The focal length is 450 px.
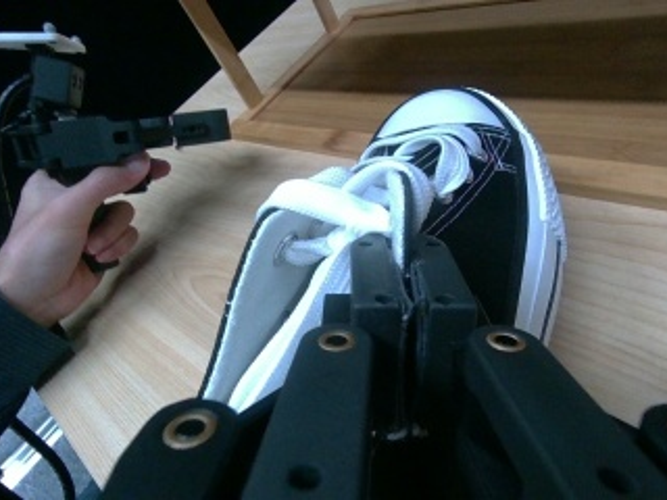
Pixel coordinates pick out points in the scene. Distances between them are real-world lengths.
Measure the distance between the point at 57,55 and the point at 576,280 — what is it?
0.353 meters

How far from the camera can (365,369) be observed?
2.62 inches

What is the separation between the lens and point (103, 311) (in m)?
0.361

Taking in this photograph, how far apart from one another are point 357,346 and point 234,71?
0.423m

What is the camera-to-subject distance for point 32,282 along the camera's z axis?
1.000ft

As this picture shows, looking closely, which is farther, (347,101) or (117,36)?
(117,36)

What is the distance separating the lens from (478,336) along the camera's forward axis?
2.94 inches

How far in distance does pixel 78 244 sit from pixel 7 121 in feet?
0.309

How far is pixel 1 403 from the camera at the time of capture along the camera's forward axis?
0.309 metres

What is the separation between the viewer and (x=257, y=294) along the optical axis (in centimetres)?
13.7

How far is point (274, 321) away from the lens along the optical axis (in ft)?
0.461

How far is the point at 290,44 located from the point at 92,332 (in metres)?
0.402

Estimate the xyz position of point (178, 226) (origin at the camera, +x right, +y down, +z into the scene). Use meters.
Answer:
(-0.134, -0.021, 0.397)

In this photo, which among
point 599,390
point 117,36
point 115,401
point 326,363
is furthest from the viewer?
point 117,36

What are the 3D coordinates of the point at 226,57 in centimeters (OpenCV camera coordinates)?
(-10.0, -18.1, 42.8)

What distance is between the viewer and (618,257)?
0.210m

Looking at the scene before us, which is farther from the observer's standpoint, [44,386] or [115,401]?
[44,386]

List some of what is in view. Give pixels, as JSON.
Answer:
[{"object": "laces", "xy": [367, 209]}]
